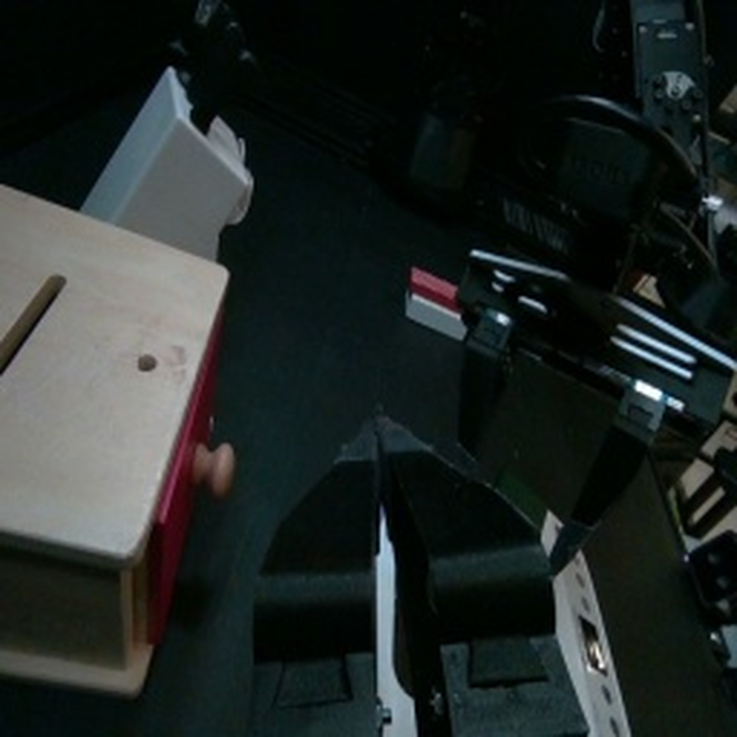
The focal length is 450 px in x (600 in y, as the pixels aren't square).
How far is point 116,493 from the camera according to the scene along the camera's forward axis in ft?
0.584

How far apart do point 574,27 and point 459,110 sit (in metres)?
0.236

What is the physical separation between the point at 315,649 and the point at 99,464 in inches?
6.18

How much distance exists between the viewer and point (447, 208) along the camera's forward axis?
2.237 feet

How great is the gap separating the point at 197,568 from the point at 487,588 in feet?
0.809

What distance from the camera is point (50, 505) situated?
0.167 m

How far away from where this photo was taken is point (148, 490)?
18.2cm

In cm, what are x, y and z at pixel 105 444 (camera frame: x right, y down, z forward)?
(-11.1, 2.3, 18.8)

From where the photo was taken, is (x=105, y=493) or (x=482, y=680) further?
(x=105, y=493)

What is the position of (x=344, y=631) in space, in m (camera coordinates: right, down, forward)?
(-0.004, 0.028, 0.063)

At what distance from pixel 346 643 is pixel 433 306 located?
445mm

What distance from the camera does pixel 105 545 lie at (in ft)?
0.545

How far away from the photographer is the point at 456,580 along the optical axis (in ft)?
0.211

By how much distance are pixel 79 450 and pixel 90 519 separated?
0.085 ft

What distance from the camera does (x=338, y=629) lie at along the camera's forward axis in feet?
0.208

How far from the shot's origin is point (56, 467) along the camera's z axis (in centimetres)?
17.6

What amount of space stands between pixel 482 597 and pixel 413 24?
2.695 ft

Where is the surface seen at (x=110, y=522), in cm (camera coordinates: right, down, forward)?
(-9.9, 4.3, 17.1)

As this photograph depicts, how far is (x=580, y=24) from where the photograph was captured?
0.712m
